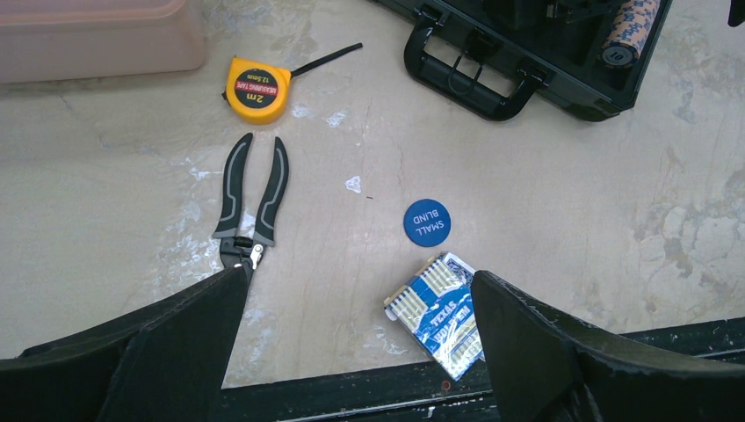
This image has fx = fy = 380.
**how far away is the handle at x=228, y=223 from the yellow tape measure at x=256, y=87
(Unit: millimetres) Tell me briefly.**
I get 131 mm.

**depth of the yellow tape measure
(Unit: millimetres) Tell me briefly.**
359 mm, roughly.

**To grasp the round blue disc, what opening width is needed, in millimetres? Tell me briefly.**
Best guess: 48 mm.

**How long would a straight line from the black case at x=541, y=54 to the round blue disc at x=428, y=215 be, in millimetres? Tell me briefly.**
About 195 mm, straight-line.

